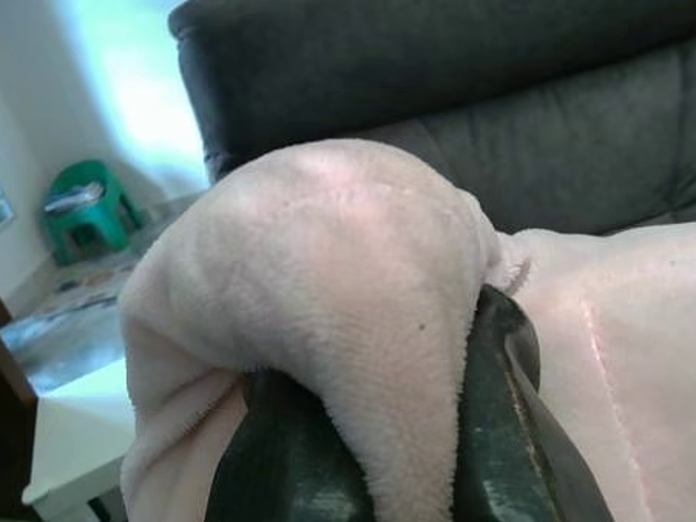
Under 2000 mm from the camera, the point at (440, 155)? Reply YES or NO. YES
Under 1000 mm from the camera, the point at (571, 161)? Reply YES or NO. YES
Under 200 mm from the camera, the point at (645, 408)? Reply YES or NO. YES
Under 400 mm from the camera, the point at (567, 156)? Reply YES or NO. NO
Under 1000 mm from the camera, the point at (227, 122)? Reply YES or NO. YES
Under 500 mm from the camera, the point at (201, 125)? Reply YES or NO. NO
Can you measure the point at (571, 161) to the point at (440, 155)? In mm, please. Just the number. 155
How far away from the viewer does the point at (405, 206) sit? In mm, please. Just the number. 70
